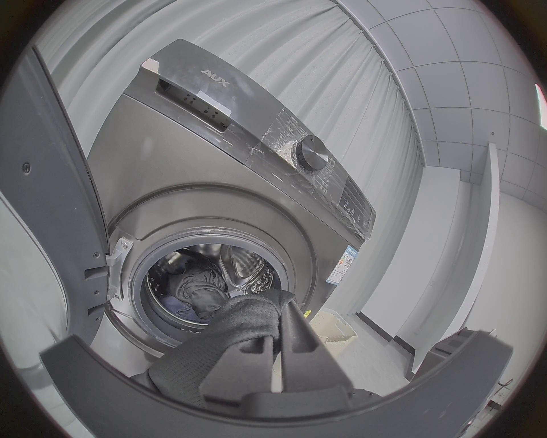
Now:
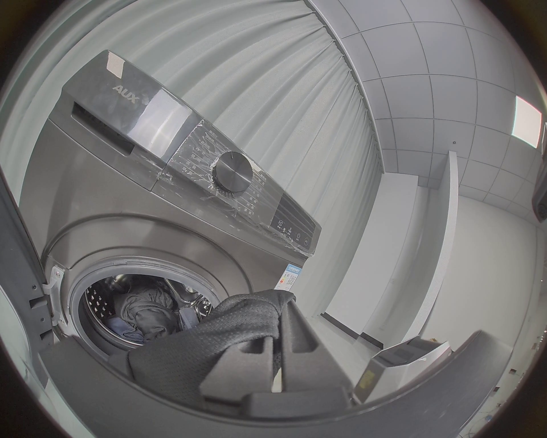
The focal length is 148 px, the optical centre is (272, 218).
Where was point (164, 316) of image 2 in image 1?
[219, 296]
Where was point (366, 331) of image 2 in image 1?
[400, 334]
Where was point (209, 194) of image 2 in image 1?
[294, 171]
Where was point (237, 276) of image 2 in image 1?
[306, 253]
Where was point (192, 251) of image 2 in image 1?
[270, 224]
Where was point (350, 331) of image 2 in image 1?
[384, 333]
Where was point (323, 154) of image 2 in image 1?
[365, 147]
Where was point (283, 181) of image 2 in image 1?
hidden
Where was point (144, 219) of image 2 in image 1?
[232, 191]
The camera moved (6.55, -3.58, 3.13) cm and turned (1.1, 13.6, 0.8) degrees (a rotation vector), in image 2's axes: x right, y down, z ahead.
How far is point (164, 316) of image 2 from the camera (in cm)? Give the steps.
Same point in image 1: (219, 296)
Lens distortion: too large to triangulate
Estimated depth ~ 30.7 cm
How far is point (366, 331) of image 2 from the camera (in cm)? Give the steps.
Same point in image 1: (400, 334)
Lens distortion: too large to triangulate
Estimated depth ~ 165.1 cm
